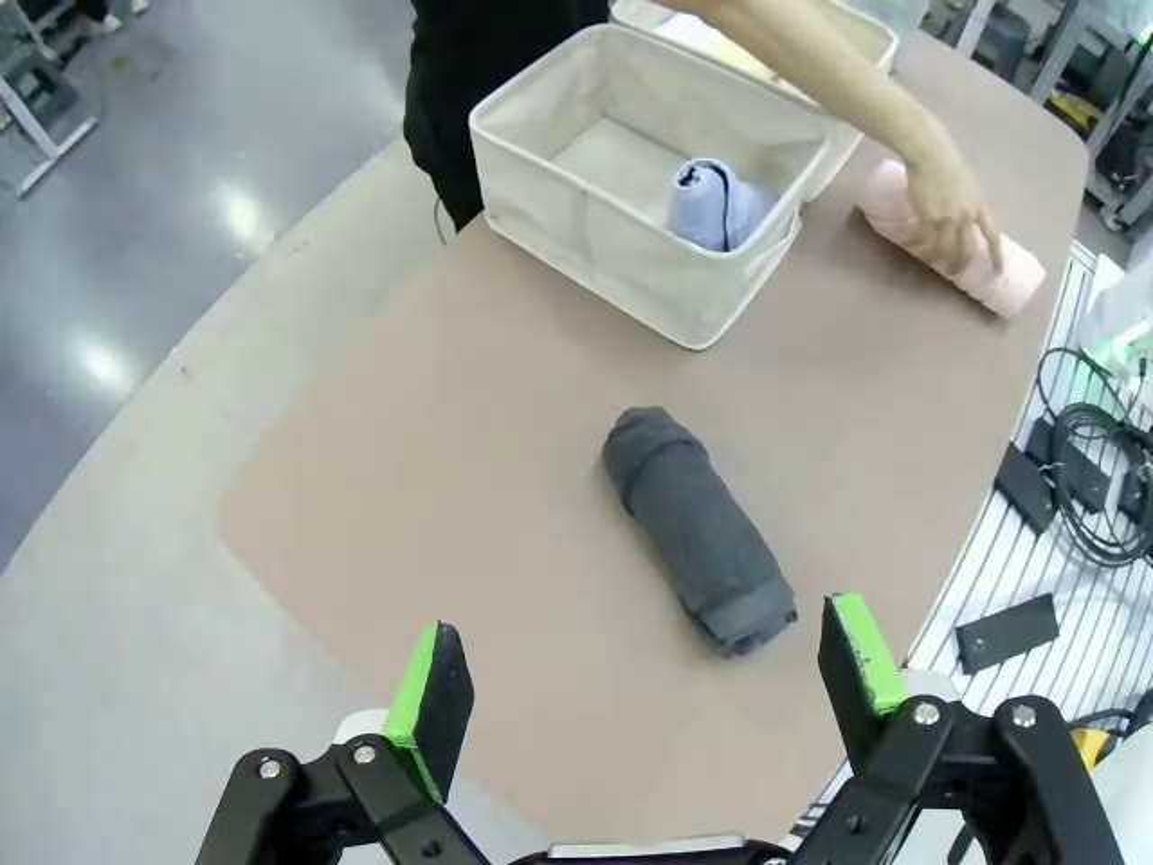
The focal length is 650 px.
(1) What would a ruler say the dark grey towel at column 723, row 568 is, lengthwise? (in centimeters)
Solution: about 21.2 cm
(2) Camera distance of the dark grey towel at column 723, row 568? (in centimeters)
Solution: about 46.2 cm
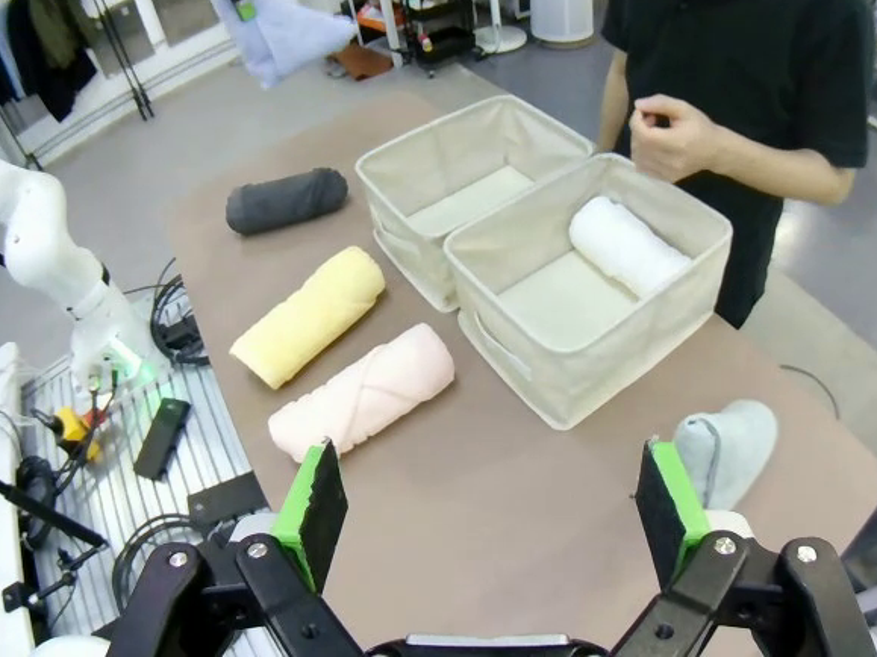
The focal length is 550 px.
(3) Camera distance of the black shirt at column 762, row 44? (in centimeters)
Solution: about 54.0 cm
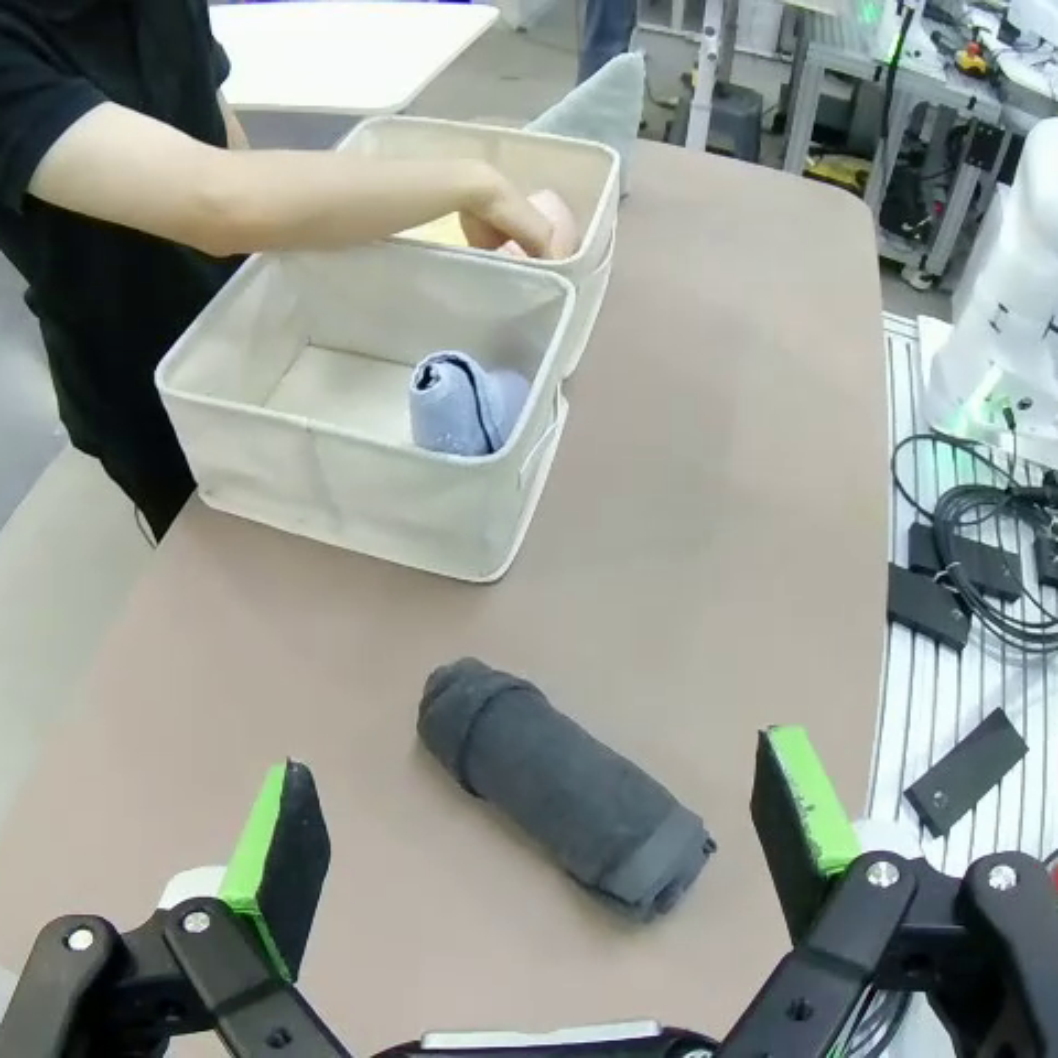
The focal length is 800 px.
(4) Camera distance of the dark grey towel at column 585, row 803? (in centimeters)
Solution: about 44.7 cm
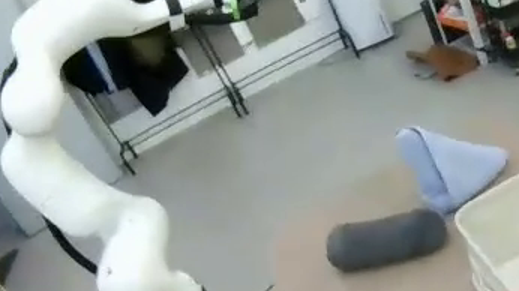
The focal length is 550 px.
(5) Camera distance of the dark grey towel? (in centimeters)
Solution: about 90.0 cm
